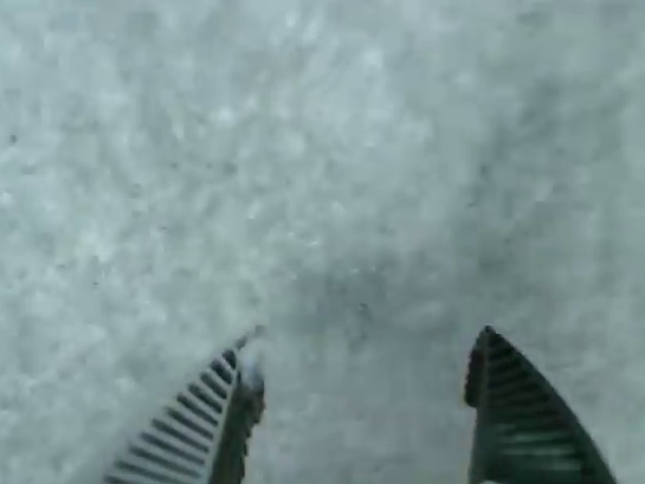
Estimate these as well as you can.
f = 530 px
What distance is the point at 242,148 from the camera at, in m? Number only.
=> 0.158
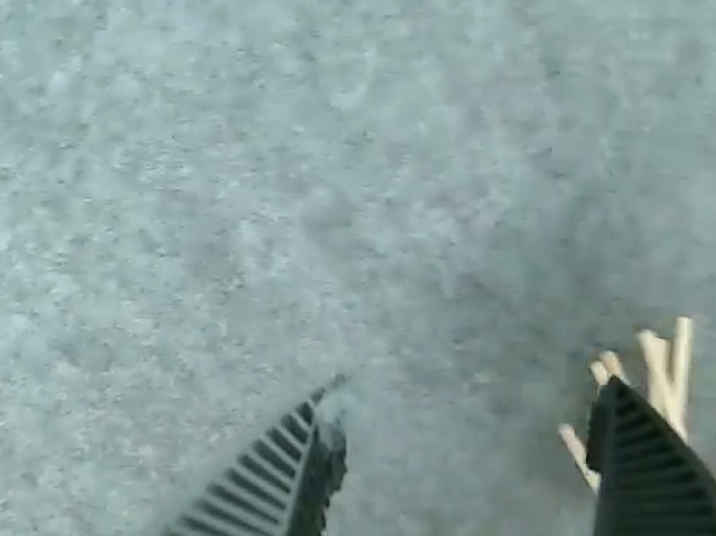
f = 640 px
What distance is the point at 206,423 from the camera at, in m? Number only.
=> 0.240
